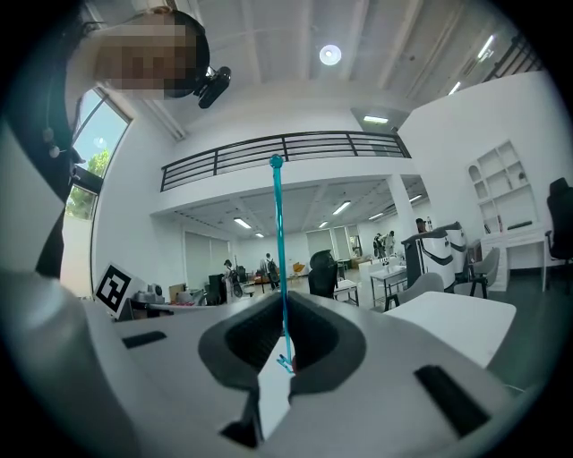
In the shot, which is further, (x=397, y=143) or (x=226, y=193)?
(x=397, y=143)

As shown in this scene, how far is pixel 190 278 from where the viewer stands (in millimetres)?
3288

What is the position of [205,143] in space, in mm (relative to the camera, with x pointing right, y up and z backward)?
(-1966, 2036, -2694)

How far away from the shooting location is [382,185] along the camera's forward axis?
303.5 cm

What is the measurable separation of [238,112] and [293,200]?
2813 millimetres

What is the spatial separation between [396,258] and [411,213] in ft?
8.49

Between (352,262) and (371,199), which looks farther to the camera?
(352,262)

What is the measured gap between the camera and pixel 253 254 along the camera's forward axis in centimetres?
572.5

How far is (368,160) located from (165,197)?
165.97 inches

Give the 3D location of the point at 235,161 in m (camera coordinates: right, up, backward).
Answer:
(-1.032, 1.347, -2.518)

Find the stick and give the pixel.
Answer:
[279,260]

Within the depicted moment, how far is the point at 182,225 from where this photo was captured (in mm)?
3248

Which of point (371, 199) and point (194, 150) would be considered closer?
point (194, 150)

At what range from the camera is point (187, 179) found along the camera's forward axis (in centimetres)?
250.7

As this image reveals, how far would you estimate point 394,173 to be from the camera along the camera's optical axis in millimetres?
2221

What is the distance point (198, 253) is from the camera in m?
3.93

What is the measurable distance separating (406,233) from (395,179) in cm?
110.8

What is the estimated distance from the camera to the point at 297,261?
564.4 cm
